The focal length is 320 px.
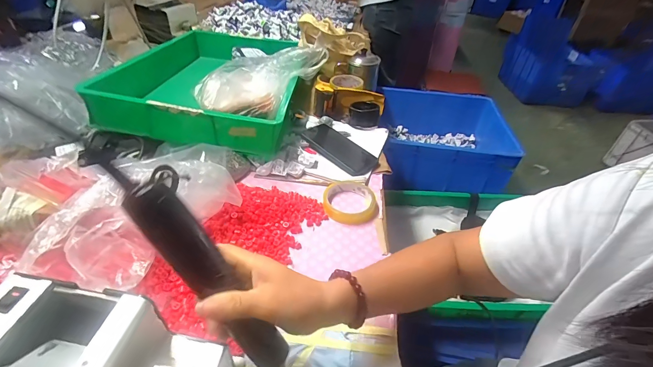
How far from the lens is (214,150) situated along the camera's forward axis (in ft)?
1.91

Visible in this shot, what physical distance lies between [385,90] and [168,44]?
880mm

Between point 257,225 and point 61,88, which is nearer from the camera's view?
point 257,225

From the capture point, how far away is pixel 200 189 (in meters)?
0.44

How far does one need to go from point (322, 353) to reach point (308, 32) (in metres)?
0.95

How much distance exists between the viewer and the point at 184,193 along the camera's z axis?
1.431ft

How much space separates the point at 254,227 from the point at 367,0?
1756 mm

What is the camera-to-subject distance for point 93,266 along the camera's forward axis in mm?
351

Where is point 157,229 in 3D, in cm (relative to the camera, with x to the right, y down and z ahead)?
(-13.2, 3.6, 24.7)

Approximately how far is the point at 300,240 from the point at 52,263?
29.8 cm

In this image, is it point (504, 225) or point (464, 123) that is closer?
point (504, 225)

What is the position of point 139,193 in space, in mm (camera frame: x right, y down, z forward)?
(-142, 8, 241)

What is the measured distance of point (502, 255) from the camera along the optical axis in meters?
0.30

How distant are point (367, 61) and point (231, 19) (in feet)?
2.27

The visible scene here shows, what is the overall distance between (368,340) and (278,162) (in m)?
0.37

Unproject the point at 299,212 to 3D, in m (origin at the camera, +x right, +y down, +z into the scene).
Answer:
(-0.046, 0.049, 0.530)

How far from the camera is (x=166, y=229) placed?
0.25 m

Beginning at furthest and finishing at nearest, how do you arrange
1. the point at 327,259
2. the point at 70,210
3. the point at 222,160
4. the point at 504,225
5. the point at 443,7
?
the point at 443,7 > the point at 222,160 > the point at 327,259 > the point at 70,210 > the point at 504,225

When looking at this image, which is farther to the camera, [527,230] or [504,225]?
[504,225]

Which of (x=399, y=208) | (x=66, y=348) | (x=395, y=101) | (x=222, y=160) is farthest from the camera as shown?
(x=395, y=101)

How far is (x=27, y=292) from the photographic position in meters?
0.26

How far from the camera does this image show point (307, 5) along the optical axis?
214.0cm

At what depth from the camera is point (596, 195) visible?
0.24 m
